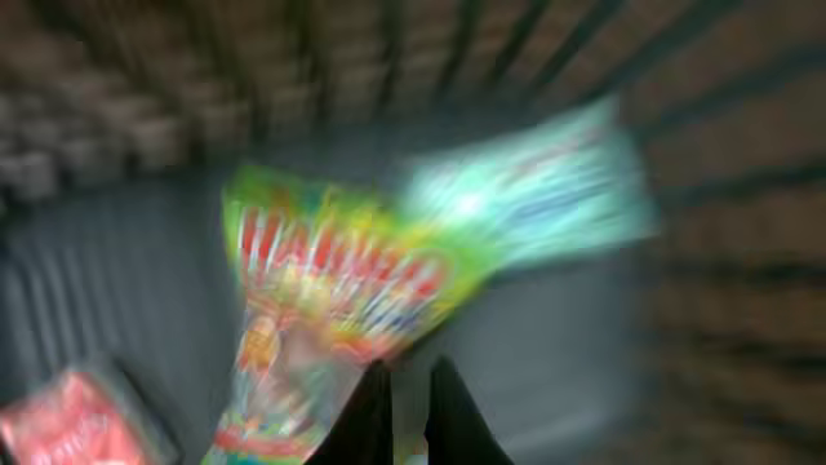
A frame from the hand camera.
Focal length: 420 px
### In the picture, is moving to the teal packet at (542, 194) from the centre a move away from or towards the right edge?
towards

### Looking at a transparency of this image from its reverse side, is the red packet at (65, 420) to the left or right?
right

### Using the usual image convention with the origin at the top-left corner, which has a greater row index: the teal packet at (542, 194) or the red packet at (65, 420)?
the red packet

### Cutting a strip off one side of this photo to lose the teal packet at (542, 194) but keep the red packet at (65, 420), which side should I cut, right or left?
right

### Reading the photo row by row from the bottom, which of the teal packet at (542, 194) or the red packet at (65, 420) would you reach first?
the red packet

